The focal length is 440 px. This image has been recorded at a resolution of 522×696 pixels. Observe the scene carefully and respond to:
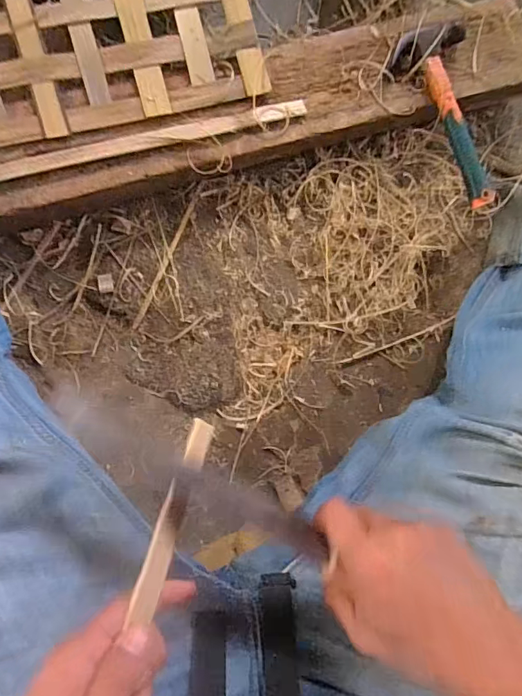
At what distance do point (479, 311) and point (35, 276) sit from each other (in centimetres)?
50.7

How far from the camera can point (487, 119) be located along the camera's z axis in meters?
0.583

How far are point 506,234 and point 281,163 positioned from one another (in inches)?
11.50

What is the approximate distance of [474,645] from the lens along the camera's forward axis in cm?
22.8

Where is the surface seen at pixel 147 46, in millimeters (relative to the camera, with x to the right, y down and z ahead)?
(-121, -320, 471)

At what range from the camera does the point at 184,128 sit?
0.477m

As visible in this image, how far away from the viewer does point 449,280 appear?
591 mm

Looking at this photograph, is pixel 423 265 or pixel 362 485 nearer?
pixel 362 485

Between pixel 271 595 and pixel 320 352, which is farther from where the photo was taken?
pixel 320 352

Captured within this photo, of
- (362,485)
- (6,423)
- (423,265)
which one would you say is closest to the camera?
(6,423)

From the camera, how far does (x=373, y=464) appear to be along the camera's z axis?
430mm

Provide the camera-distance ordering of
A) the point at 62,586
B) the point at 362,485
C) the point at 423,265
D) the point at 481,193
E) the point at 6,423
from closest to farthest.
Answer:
the point at 62,586, the point at 6,423, the point at 362,485, the point at 481,193, the point at 423,265

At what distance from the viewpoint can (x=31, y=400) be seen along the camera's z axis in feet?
1.229

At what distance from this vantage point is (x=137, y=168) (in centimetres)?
47.6

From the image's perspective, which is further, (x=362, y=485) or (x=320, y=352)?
(x=320, y=352)

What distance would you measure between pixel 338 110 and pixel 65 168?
12.10 inches

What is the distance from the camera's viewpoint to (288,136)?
496 mm

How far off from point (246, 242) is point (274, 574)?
0.363 meters

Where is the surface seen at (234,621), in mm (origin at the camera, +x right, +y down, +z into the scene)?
(-19, 199, 322)

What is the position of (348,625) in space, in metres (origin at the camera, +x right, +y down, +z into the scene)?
(0.053, 0.167, 0.266)

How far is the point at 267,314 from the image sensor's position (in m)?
0.547

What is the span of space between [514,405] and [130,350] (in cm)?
40.7

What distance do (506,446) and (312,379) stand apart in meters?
0.228
